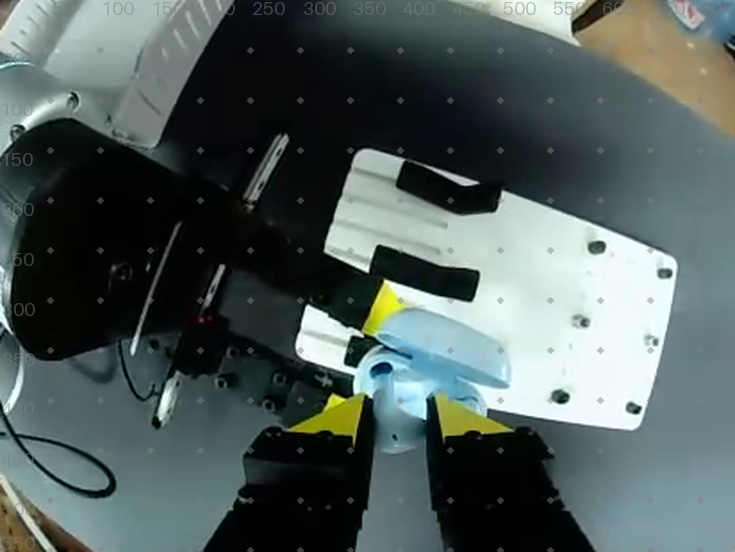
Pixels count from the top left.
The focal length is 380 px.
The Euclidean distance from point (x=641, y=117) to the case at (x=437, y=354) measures 0.338 meters.
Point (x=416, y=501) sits 0.258 meters from the camera.
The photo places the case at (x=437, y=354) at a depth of 0.118 meters.
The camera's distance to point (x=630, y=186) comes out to 0.268 meters.
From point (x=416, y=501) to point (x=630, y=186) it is 0.323 meters.
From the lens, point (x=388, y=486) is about 0.259 meters away.
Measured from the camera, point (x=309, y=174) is 0.274 meters away.
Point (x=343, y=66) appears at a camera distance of 0.280 meters.
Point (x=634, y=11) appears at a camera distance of 1.047 meters.
